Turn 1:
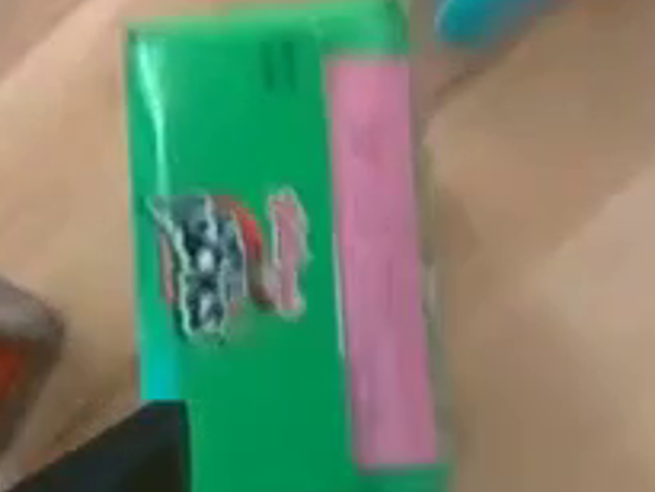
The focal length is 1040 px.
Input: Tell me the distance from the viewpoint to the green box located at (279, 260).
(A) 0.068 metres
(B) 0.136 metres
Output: B
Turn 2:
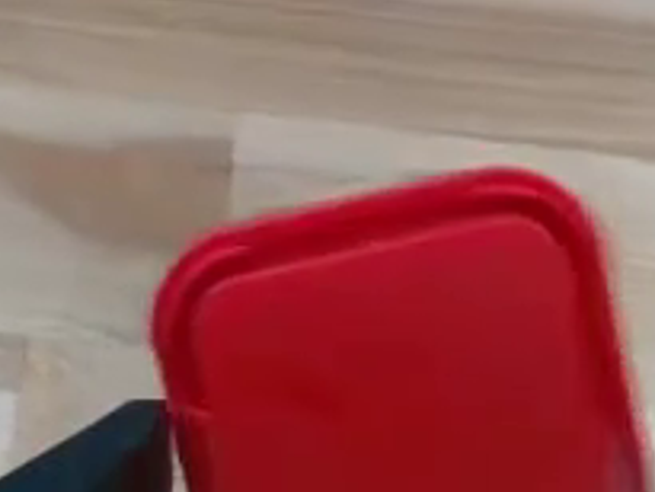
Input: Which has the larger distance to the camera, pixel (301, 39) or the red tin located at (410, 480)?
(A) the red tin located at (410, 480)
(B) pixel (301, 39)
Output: B
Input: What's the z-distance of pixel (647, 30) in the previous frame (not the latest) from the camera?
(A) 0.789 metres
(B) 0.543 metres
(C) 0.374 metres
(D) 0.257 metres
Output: D
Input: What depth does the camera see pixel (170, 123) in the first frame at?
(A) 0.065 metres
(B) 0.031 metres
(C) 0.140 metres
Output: C
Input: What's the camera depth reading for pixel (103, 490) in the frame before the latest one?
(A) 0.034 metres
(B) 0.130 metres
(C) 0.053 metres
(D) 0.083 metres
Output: D
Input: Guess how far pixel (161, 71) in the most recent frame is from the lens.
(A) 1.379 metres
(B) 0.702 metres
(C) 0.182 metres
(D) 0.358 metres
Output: C
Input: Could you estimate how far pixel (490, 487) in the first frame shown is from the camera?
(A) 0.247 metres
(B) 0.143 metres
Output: A
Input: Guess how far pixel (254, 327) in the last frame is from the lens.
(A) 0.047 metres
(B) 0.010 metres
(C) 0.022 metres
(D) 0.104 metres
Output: D
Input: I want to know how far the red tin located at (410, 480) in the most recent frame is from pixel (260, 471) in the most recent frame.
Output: 0.015 metres
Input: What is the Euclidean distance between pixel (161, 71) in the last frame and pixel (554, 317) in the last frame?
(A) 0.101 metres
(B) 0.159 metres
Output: A
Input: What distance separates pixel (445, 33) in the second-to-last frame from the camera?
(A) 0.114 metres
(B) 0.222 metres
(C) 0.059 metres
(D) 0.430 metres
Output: B
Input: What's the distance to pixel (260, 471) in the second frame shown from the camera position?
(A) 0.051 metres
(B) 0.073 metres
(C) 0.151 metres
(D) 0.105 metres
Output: D
